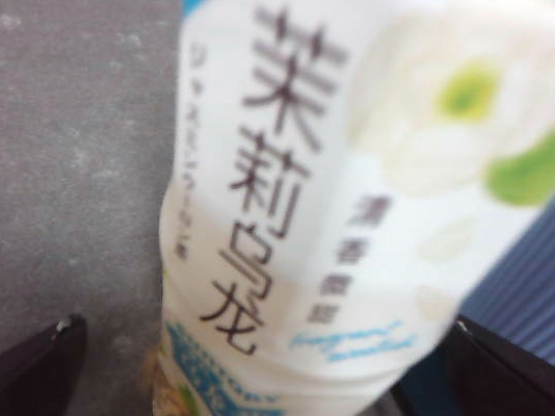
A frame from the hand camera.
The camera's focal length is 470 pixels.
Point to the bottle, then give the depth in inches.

[339, 223], 2.2 in

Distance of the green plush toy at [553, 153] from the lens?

green plush toy not found

